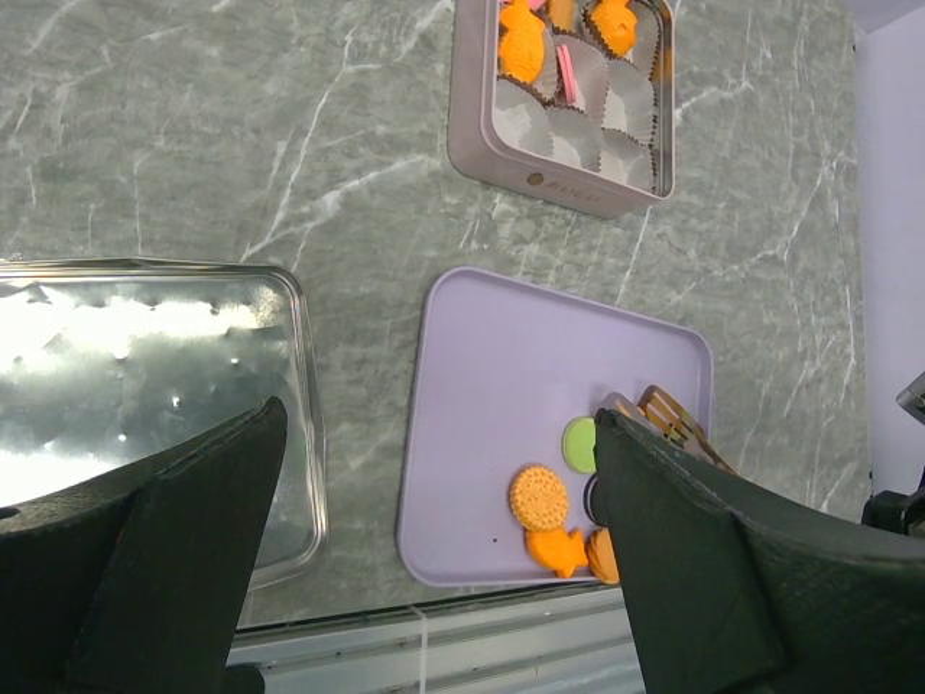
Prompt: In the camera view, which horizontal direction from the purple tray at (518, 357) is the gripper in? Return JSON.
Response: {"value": "left"}

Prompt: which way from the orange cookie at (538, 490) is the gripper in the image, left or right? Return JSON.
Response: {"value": "left"}

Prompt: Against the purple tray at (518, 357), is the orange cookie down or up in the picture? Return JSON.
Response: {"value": "down"}

